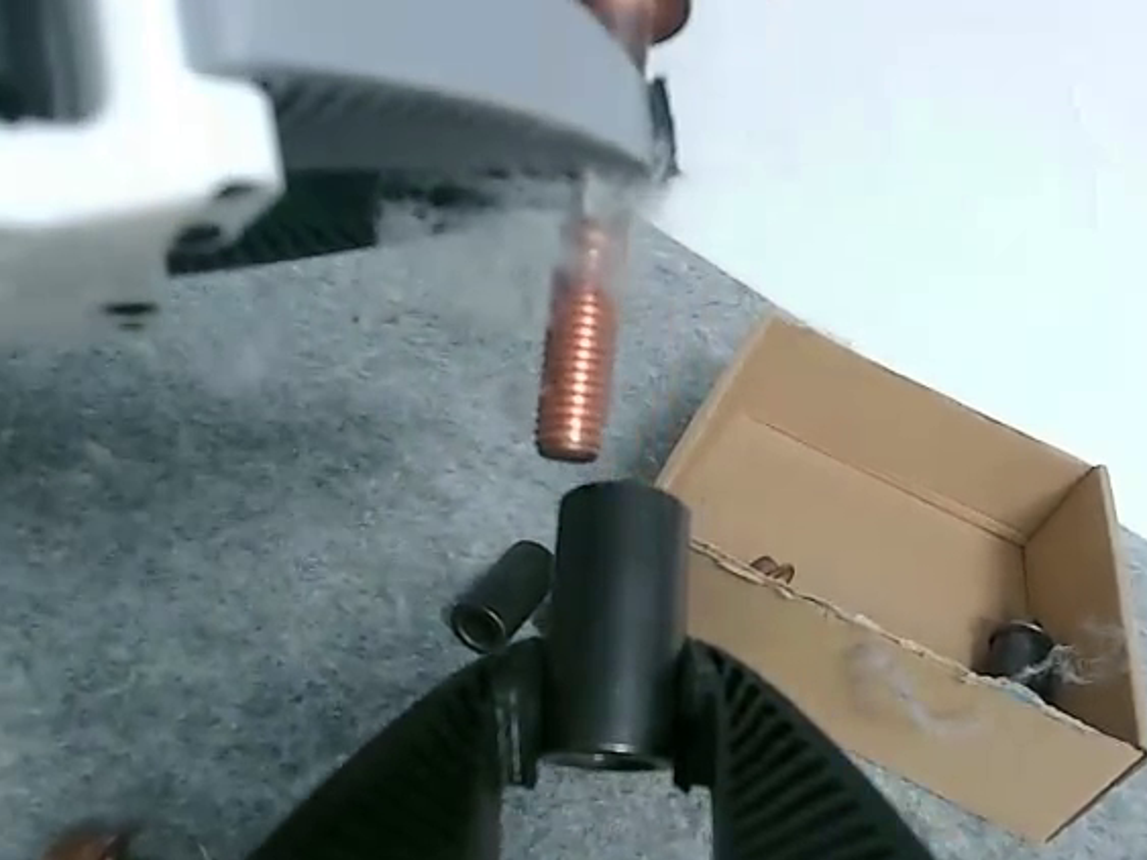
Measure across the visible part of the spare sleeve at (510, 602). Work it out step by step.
Physical size ≈ 1.8 cm
Endpoints: (483, 575), (526, 618)
Size in the image = √((526 − 483)² + (618 − 575)²) = 61 px
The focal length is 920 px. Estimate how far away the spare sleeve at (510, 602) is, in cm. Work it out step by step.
Depth = focal length × physical size ÷ size in the image = 920 × 1.8 ÷ 61 = 27.1 cm
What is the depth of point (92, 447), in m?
0.269
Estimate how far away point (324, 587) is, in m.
0.258
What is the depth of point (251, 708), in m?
0.224
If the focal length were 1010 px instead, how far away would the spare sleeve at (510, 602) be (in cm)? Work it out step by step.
Depth = focal length × physical size ÷ size in the image = 1010 × 1.8 ÷ 61 = 29.8 cm
